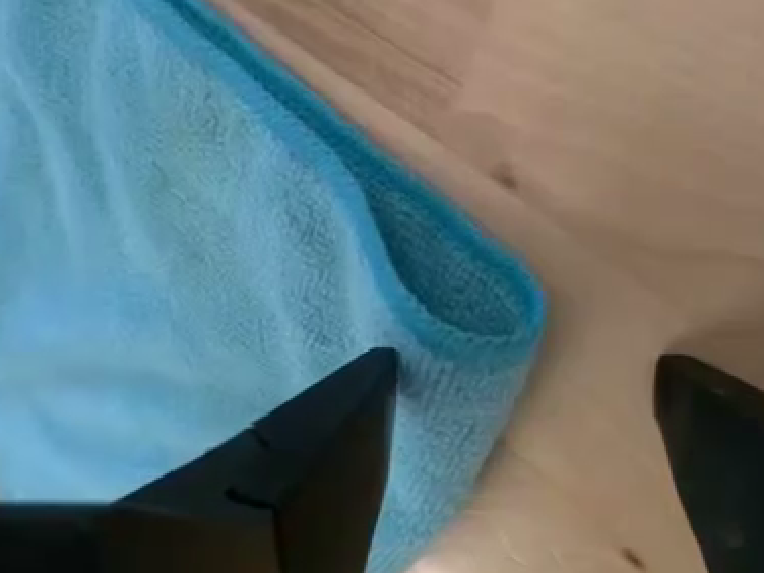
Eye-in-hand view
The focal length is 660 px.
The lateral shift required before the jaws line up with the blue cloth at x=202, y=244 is 67 millimeters to the left.
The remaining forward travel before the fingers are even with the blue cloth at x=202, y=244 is 36 millimeters.
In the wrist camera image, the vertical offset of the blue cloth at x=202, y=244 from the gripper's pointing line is 13 millimeters up.
